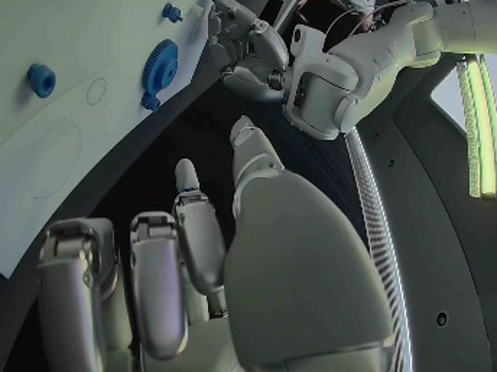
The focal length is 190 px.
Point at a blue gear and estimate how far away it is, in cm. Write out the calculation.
Location: (161, 67)
Opposite edges: (142, 106), (174, 42)
Apparent size = √((174 − 142)² + (106 − 42)²) = 72 px
Physical size ≈ 7.8 cm
Depth = focal length × physical size / apparent size = 190 × 7.8 / 72 = 20.6 cm
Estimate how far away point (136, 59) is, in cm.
16.2
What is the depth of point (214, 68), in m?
0.49
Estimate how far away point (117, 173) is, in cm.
28.4
